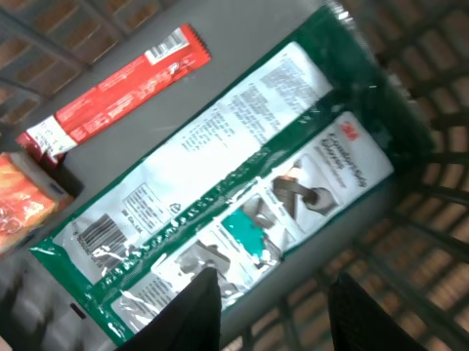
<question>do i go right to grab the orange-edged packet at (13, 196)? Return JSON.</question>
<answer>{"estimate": false}</answer>
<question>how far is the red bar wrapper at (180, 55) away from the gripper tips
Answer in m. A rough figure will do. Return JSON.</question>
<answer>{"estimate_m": 0.21}</answer>
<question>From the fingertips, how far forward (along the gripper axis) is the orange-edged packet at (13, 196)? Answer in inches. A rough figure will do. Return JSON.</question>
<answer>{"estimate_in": 5}</answer>
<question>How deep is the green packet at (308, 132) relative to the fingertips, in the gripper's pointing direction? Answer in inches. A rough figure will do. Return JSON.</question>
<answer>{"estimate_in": 6}</answer>
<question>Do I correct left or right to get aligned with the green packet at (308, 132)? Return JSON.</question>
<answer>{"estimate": "right"}</answer>
